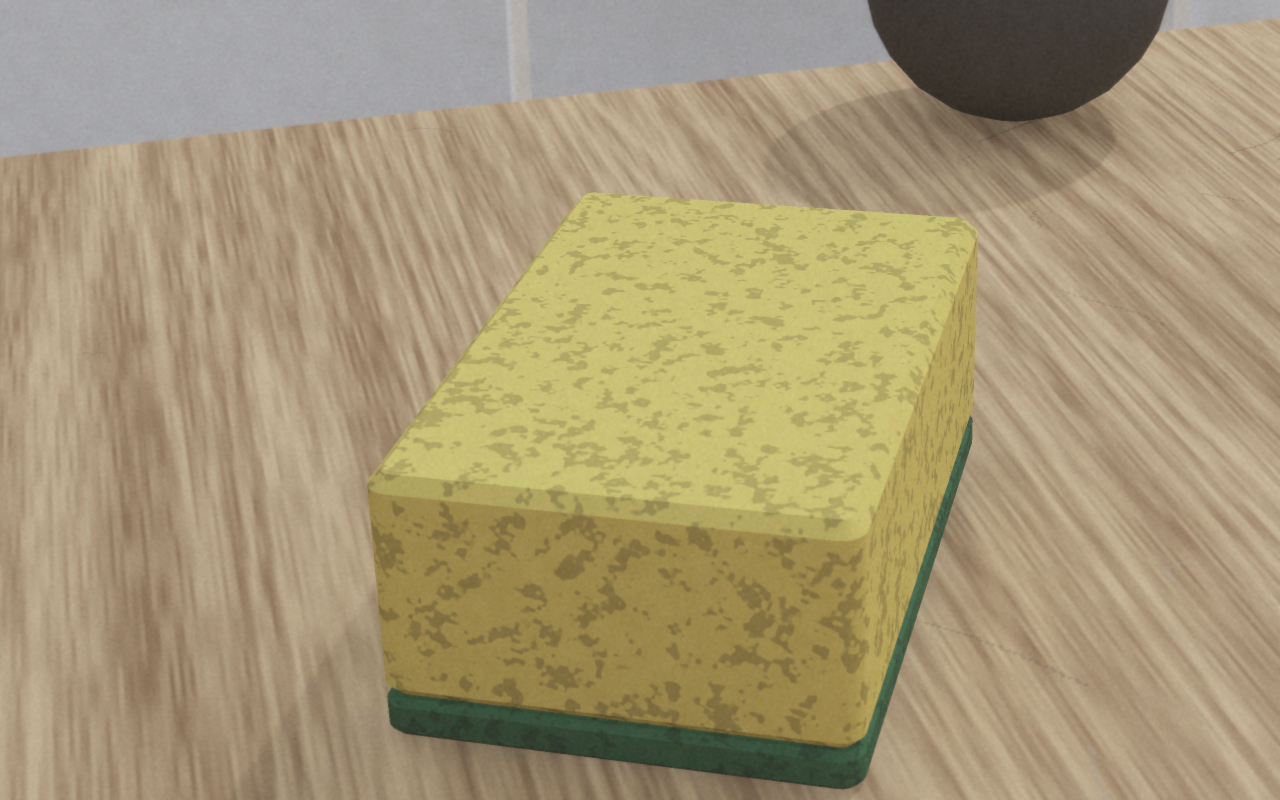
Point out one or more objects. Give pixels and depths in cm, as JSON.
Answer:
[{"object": "sponge", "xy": [684, 489], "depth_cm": 32.3}]

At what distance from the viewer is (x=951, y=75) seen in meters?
0.528

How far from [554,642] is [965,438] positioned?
0.338ft

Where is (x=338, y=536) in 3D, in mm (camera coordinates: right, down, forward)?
(-48, 22, 397)

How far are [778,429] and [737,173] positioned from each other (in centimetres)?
20.0

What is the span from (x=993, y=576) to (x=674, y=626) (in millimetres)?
73

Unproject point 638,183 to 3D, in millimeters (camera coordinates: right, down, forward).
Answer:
(0, -46, 527)

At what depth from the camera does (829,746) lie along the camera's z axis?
13.00 inches

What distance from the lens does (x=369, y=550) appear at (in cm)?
39.3

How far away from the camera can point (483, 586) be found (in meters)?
0.331

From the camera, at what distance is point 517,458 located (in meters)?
0.332

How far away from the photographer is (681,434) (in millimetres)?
336

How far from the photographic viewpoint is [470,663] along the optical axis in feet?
1.106

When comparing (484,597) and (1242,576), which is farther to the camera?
(1242,576)

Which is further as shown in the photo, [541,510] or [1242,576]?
[1242,576]

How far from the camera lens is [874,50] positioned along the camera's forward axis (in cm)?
286.0

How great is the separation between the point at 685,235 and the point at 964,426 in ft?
0.180
